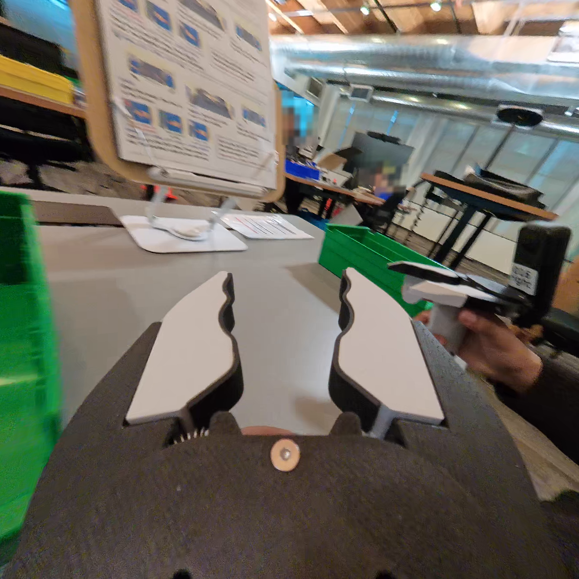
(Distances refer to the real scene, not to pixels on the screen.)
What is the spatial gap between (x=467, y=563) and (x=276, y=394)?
0.798 feet

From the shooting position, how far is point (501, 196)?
1439 mm

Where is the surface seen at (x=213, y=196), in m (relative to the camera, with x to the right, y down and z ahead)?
(-1.145, -1.394, 3.640)

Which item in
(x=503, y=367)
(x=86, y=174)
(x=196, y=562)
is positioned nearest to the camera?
(x=196, y=562)

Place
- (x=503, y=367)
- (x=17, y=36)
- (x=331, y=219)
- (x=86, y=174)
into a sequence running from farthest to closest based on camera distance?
(x=331, y=219), (x=86, y=174), (x=17, y=36), (x=503, y=367)

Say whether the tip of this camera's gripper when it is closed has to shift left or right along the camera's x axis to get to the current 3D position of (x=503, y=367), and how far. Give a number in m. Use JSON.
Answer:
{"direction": "right", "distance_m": 0.258}

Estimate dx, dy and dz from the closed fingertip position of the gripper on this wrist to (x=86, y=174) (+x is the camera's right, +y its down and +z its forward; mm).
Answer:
(-2279, -1280, 2587)

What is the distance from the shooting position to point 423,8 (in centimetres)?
377.2

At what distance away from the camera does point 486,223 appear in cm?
213.8

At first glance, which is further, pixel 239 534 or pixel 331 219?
pixel 331 219

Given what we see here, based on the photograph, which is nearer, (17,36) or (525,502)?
(525,502)

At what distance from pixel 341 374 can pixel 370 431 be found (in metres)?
0.017

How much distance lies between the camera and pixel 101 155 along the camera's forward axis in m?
0.319

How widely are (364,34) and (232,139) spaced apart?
6.469 meters

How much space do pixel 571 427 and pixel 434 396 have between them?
1.228ft

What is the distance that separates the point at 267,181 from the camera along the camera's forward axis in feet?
1.648

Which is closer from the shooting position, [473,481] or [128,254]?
[473,481]

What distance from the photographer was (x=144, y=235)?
0.468 m

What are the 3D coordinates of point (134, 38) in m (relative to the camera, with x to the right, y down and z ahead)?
(-0.205, -0.332, 0.321)

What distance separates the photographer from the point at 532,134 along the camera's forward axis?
4.682m

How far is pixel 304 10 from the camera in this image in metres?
4.372

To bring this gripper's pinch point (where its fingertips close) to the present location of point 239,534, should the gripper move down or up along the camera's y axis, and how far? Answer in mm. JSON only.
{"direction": "down", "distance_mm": 50}

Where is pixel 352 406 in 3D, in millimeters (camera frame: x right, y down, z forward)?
(18, 34, 70)

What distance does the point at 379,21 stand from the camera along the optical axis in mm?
4366

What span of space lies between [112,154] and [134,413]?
0.391 metres

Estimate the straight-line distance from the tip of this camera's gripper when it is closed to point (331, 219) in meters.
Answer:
3.721

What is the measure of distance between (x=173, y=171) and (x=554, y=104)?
18.760 ft
